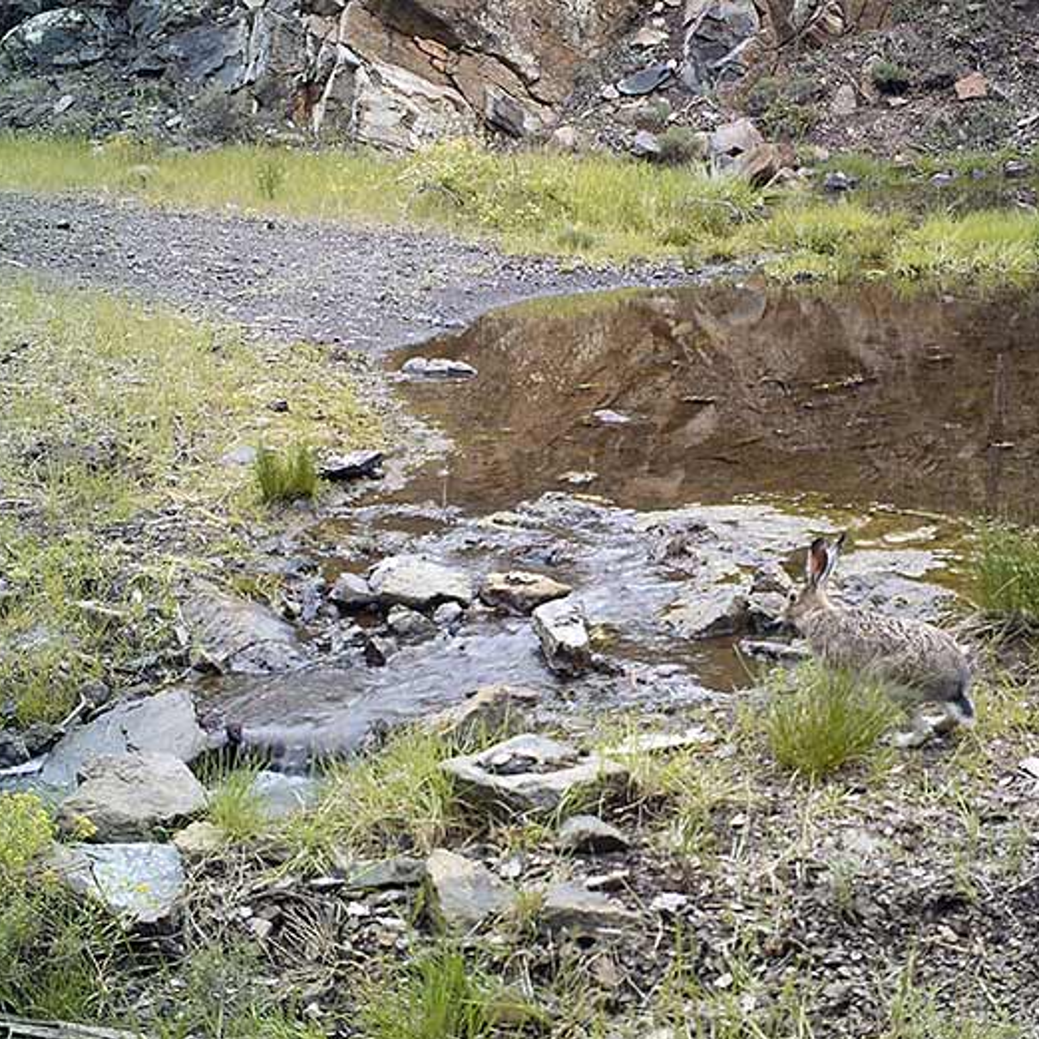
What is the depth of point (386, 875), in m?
3.217
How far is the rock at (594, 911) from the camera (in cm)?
302.0
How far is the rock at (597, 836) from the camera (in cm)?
335.5
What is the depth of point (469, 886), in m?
3.043
